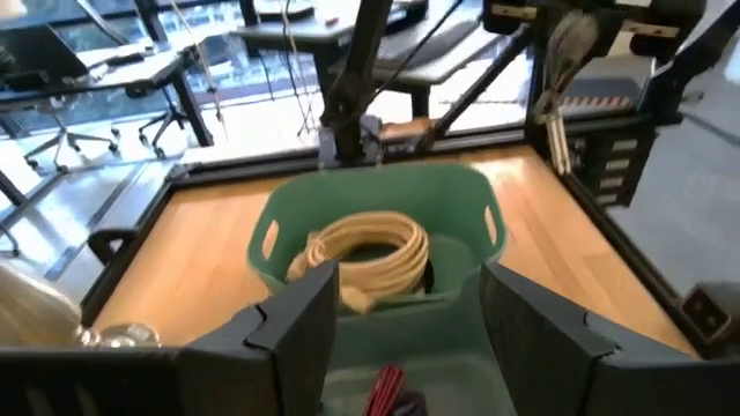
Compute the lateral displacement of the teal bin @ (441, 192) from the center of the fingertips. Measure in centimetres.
right: 8.3 cm
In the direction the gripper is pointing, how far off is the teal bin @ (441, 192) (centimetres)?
~40.3 cm
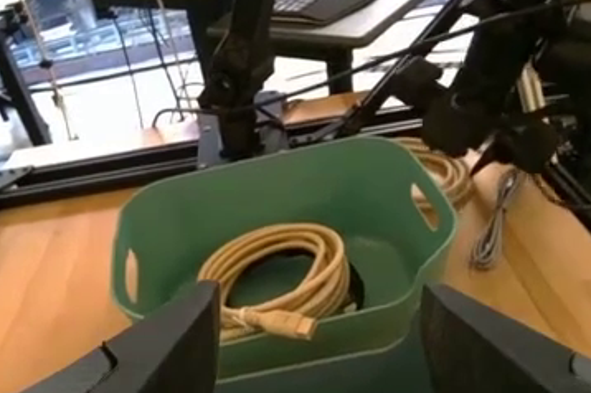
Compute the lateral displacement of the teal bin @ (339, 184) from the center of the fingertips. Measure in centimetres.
right: 5.8 cm
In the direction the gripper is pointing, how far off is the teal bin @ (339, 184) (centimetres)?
~40.9 cm
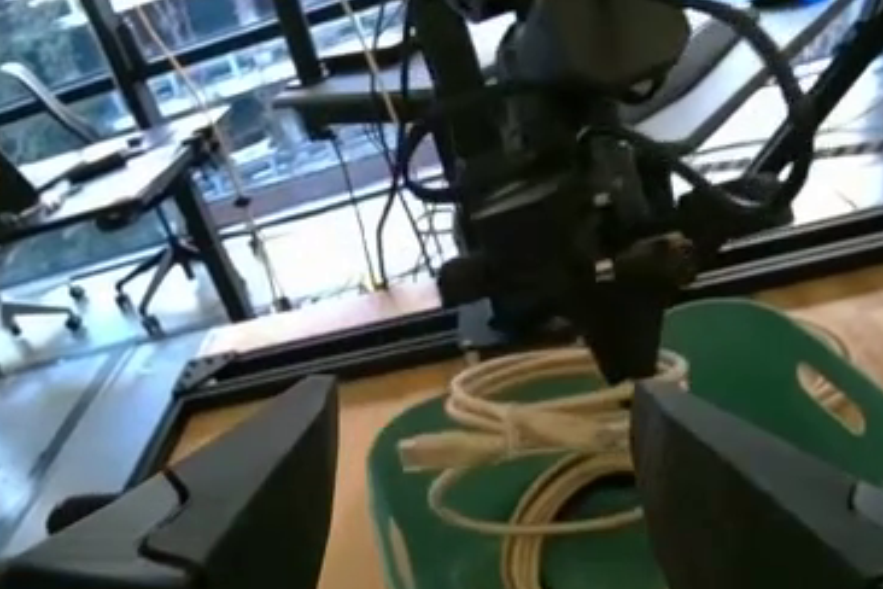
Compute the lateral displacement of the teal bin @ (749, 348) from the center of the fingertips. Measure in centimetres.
right: 20.6 cm
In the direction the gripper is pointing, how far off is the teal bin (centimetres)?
~35.8 cm
